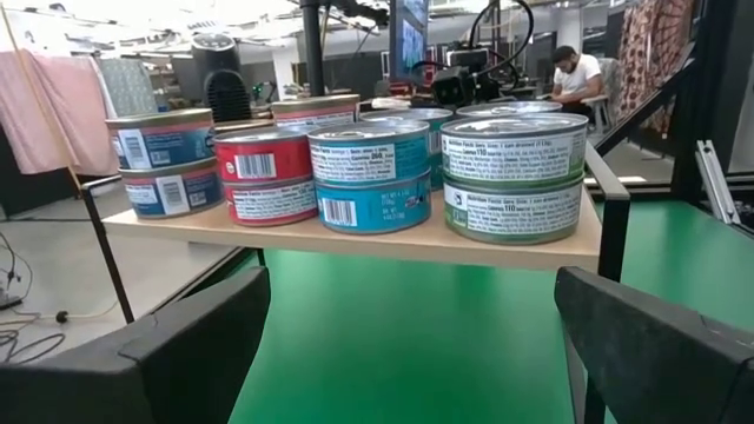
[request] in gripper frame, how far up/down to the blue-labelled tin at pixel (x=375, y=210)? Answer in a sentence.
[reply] The gripper's vertical error to the blue-labelled tin at pixel (x=375, y=210), expressed in its own frame, is 2.5 cm down.
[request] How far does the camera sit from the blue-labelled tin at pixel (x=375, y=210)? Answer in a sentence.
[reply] The blue-labelled tin at pixel (x=375, y=210) is at a depth of 24.7 cm.
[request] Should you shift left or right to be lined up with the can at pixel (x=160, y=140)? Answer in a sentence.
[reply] From the hand's current position, the can at pixel (x=160, y=140) is to the left.
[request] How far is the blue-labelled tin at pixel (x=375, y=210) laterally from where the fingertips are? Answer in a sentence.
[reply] The arm's lateral step to align the jaws with the blue-labelled tin at pixel (x=375, y=210) is 1.4 cm left.
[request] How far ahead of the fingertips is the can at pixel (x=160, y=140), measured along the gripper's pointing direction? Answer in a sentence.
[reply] Along where the gripper points, the separation between its tips and the can at pixel (x=160, y=140) is 21.1 cm.
